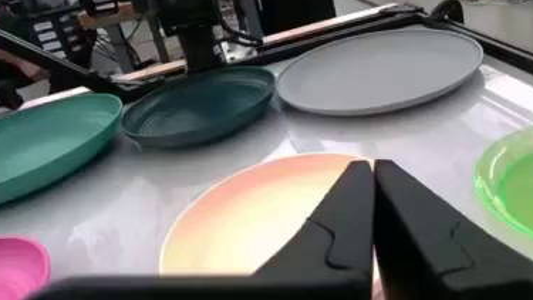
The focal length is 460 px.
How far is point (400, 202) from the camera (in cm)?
8.2
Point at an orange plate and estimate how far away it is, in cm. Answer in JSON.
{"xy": [243, 219], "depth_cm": 38.2}
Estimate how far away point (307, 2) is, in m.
2.697
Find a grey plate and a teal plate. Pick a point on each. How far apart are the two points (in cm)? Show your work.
Grey plate: pixel (373, 73), depth ≈ 59.5 cm
Teal plate: pixel (29, 148), depth ≈ 60.7 cm
Difference in the image plane ≈ 46.5 cm
Depth difference = 60.7 − 59.5 = 1.2 cm
Distance = √(difference in the image plane² + depth difference²) = √(46.5² + 1.2²) = 46.5 cm
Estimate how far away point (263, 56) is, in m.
0.731
